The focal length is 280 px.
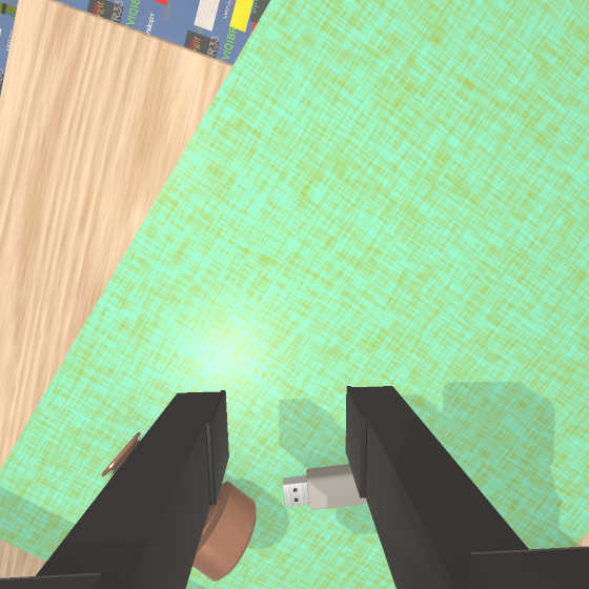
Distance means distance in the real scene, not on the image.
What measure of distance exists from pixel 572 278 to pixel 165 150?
0.199 meters

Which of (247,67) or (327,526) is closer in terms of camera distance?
(247,67)

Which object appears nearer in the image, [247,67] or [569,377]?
[247,67]

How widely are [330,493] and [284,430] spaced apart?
0.119ft

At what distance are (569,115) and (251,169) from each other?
0.144m

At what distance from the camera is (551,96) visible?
0.122m

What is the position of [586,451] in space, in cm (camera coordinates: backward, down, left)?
(-14.4, 8.2, -15.3)

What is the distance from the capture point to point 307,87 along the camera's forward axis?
119 mm

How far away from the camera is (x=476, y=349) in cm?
13.6

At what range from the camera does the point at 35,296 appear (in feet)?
0.415

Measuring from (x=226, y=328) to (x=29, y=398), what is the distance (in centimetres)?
10.0

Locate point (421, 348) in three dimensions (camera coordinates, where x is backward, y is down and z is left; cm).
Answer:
(-13.5, 2.6, -6.2)

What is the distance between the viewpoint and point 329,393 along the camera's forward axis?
5.35 inches

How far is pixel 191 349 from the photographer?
131mm

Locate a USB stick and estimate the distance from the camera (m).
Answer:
[323, 488], 0.132 m

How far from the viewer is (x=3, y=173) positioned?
0.393 feet

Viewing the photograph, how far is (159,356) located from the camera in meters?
0.131
